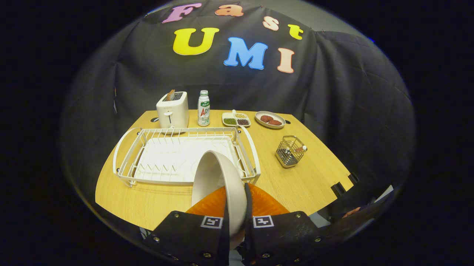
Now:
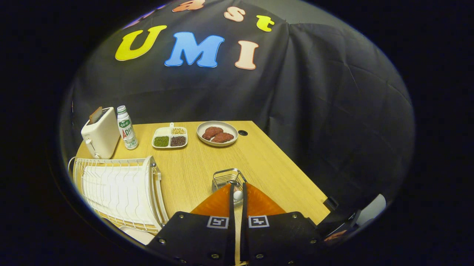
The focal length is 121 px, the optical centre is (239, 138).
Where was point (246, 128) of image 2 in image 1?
[288, 119]
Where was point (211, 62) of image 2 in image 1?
[259, 65]
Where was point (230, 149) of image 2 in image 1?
[281, 131]
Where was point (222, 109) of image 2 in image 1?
[267, 103]
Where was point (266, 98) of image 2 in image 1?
[302, 96]
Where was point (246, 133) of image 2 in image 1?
[290, 123]
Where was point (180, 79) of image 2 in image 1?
[235, 77]
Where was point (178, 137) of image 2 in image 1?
[242, 120]
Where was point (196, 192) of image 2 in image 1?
[264, 154]
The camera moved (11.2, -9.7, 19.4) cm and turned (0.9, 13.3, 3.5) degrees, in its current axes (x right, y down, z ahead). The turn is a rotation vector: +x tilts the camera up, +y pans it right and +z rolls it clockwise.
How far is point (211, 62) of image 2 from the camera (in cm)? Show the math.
Match in image 1: (259, 65)
Lens distortion: too large to triangulate
Depth by eye ≈ 61.5 cm
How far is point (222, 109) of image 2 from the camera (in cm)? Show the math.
Match in image 1: (267, 103)
Lens distortion: too large to triangulate
Depth by eye ≈ 84.6 cm
